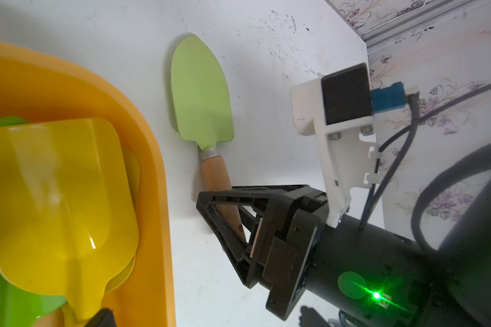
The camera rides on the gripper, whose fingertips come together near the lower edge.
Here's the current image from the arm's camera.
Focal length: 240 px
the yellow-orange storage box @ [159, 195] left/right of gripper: left
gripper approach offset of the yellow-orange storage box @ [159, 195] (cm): 5.4
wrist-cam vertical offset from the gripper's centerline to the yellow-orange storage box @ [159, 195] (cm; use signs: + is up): +2.2
